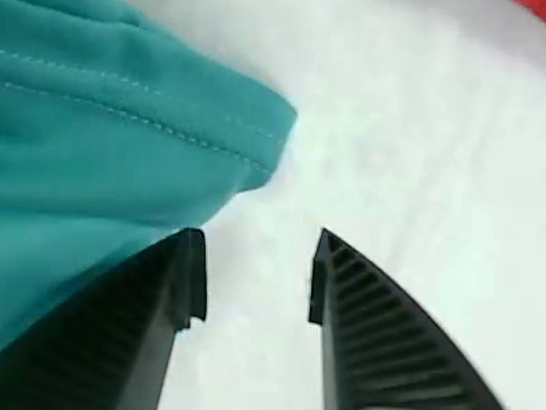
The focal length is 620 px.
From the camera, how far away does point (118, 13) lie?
12.1 cm

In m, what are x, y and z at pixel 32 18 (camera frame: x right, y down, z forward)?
(-0.046, -0.035, 0.116)

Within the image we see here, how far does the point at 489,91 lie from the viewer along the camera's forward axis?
0.138 metres

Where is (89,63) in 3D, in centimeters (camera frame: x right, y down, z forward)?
(-3.6, -2.8, 12.1)

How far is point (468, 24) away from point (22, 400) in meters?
0.110

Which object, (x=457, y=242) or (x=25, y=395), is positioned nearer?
(x=25, y=395)

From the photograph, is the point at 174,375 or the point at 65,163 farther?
the point at 174,375

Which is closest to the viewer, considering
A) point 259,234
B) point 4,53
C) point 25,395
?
point 25,395

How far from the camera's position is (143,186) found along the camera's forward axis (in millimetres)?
131

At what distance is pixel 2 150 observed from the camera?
0.126 m

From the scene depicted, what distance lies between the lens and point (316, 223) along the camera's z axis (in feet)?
0.478

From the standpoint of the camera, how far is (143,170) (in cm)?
13.0

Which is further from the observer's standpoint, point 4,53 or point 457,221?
point 457,221

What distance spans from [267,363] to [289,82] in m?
0.070

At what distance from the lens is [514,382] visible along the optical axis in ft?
0.547

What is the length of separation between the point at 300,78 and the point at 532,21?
0.050 m

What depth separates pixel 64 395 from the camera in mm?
87

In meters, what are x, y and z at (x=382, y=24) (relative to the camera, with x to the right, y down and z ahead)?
(0.023, -0.038, 0.131)

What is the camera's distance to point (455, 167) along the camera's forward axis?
5.67 inches

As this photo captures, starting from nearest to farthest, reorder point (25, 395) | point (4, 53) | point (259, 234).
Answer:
point (25, 395), point (4, 53), point (259, 234)

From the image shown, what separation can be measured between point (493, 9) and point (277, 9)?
0.046 m

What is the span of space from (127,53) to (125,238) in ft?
0.131
